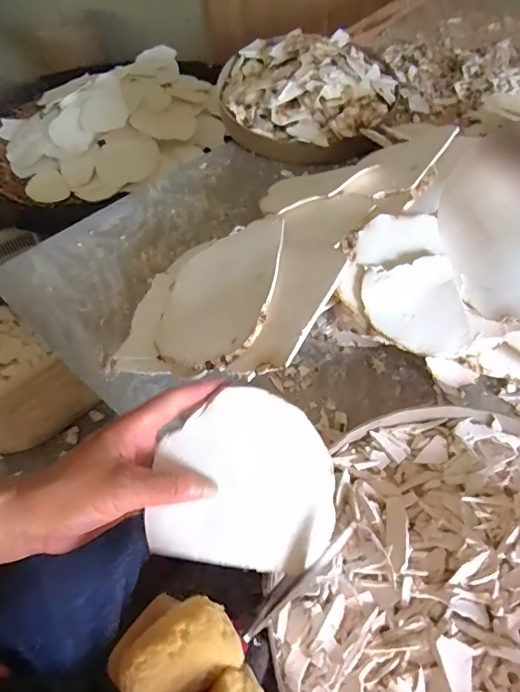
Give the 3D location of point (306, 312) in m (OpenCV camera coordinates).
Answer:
(0.041, -0.029, 0.396)

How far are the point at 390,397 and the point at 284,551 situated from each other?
0.22 meters

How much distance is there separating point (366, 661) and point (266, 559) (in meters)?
0.11

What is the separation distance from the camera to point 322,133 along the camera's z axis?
2.278 feet

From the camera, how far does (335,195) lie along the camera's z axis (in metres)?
0.51

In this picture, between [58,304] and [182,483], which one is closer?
[182,483]

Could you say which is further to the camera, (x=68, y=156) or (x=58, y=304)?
(x=68, y=156)

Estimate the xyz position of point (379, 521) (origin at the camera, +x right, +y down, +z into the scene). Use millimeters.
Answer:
(92, 135, 351)

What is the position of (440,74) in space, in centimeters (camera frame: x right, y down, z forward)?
(32.3, -48.5, 81.3)

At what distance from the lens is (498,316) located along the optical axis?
0.42 meters

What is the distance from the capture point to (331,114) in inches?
27.24

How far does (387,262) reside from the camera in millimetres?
441

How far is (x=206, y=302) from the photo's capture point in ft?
1.49

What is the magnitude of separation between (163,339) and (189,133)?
0.86 m

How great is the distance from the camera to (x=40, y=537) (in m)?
0.26

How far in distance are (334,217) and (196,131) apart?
796mm

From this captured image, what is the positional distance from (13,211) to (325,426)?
103.5 cm

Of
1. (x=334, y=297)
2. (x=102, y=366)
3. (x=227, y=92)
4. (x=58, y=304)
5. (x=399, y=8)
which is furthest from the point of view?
(x=399, y=8)

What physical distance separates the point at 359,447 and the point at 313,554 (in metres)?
0.14

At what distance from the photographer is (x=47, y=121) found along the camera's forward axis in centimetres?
120.4

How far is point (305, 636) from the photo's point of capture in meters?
0.32

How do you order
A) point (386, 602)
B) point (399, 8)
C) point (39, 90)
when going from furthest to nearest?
1. point (39, 90)
2. point (399, 8)
3. point (386, 602)

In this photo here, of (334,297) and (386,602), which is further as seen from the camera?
(334,297)
